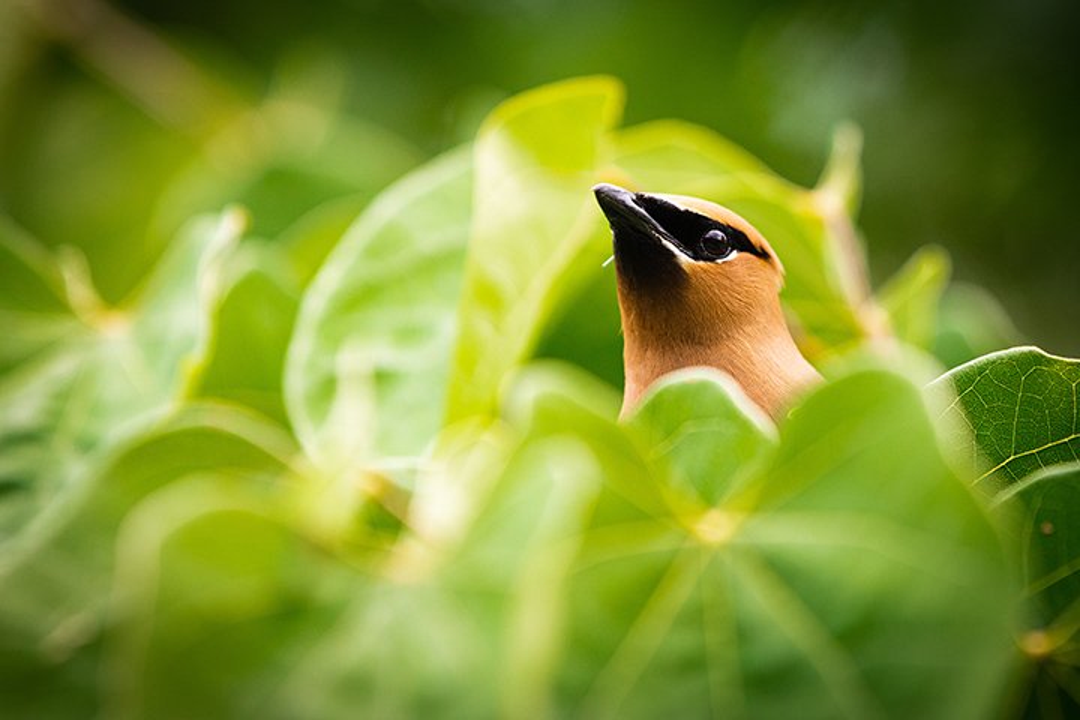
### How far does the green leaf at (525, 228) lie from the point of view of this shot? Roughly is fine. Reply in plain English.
The green leaf at (525, 228) appears at a camera distance of 29 cm.

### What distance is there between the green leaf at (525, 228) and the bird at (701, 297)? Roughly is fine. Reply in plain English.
The bird at (701, 297) lies at a distance from the green leaf at (525, 228) of about 4 cm.

